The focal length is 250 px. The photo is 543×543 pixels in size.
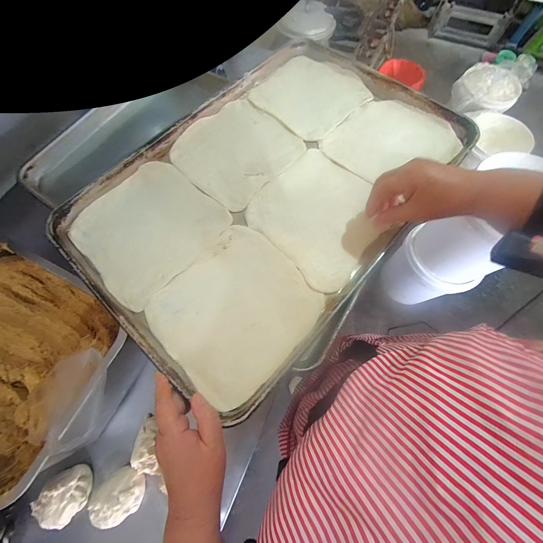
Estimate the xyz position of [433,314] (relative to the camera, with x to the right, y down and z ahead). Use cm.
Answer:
(87.8, 23.1, 133.9)

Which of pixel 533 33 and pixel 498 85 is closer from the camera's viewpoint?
pixel 498 85

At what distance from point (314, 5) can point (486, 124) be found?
3.475 ft

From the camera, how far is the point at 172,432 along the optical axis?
9.53 inches

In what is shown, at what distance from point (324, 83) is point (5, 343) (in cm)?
72.9

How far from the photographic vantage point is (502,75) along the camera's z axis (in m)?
1.208

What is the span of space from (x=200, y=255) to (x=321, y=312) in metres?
0.191

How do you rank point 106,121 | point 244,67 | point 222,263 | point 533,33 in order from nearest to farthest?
point 222,263 → point 106,121 → point 244,67 → point 533,33

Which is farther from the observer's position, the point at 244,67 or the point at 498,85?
the point at 498,85

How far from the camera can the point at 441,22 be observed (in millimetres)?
1865

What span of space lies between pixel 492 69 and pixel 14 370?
2089 mm

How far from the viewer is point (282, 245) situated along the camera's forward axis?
36.4 cm

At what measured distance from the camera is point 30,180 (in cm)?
44.7

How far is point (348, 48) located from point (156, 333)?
1.811 meters

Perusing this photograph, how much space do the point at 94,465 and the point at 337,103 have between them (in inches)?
29.89

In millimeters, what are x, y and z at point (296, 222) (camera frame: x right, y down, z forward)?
(38, -75, 378)

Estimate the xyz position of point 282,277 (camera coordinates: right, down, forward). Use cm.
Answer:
(1.5, 0.9, 34.8)

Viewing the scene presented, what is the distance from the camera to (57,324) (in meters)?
0.442

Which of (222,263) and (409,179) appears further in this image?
(222,263)

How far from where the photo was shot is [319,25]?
1.158 metres

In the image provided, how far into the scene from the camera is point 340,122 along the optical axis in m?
0.443

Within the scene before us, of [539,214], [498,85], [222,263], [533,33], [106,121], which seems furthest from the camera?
[533,33]

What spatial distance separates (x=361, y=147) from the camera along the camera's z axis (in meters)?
0.426
